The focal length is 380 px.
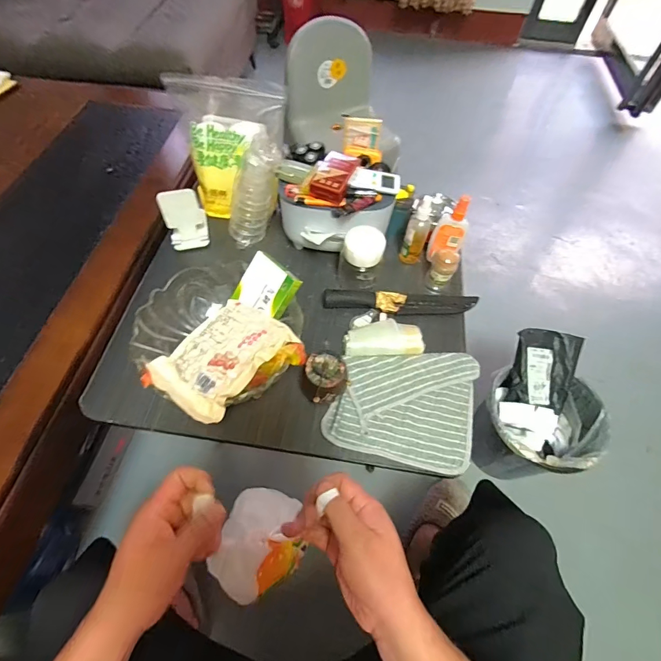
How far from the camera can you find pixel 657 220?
1568mm

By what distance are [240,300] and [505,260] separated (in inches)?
43.47

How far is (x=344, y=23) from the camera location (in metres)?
1.170

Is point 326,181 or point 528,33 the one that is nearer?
point 326,181

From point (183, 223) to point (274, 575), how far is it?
601mm

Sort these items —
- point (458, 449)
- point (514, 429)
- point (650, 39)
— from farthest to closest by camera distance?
1. point (650, 39)
2. point (514, 429)
3. point (458, 449)

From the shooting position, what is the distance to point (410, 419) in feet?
1.862

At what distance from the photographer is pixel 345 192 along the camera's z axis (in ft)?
2.036

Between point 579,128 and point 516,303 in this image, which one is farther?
point 579,128

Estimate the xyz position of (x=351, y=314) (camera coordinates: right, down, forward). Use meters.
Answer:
(0.037, -0.029, 0.663)

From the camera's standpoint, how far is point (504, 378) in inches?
34.87

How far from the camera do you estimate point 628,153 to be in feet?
5.696

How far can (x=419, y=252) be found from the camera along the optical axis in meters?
0.717

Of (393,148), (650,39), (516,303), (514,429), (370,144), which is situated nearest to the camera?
(370,144)

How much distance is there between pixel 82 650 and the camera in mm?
295

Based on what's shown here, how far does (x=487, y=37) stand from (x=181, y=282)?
102.23 inches

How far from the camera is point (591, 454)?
788 mm

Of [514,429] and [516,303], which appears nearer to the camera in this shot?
[514,429]

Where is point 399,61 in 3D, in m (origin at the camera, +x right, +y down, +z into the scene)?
(0.430, -1.686, 2.355)

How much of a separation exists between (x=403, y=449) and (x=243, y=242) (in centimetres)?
47.9

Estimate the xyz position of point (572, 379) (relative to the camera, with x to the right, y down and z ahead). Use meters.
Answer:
(0.568, 0.116, 0.884)

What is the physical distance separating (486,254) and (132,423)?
4.197 ft

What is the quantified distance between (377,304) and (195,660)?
552 mm
